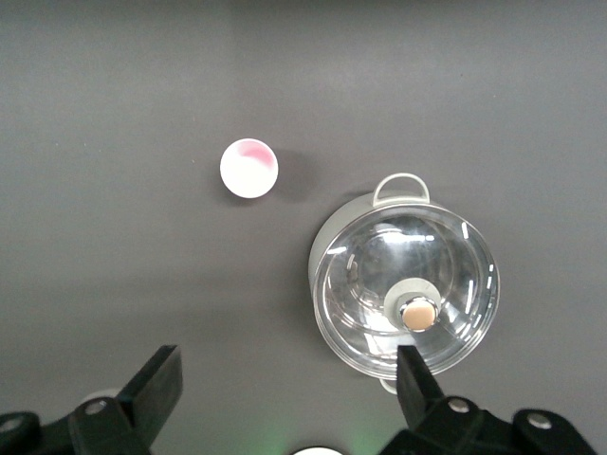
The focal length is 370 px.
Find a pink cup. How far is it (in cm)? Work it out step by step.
Position in the image: (249, 169)
Edge pixels: (249, 138), (249, 198)
Apparent span = 198 - 138 = 60 px
True span ≈ 8.4 cm
Distance from the camera = focal length * true span / apparent span = 370 * 8.4 / 60 = 51.8 cm
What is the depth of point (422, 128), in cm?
55.5
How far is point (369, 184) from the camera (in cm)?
57.2
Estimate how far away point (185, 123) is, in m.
0.550
